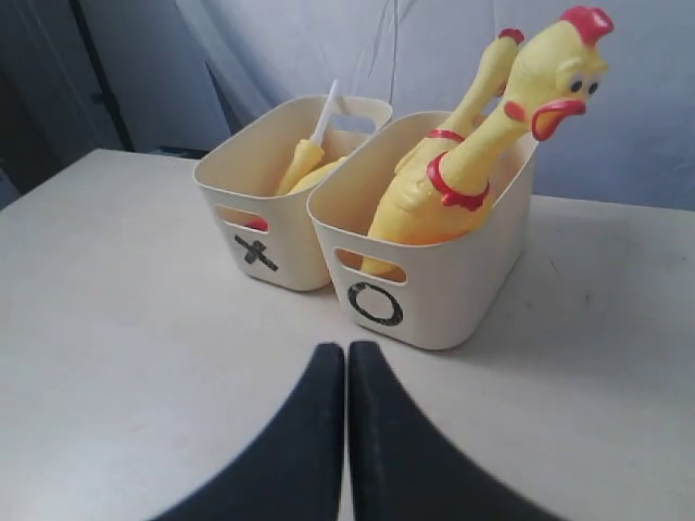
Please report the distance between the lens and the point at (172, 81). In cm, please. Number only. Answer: 130.7
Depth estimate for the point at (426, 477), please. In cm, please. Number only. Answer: 6.8
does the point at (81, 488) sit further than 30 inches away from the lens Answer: No.
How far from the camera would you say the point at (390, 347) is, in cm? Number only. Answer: 55.2
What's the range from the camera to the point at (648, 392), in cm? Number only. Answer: 46.4
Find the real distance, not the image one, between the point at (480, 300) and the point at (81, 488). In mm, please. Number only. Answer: 404
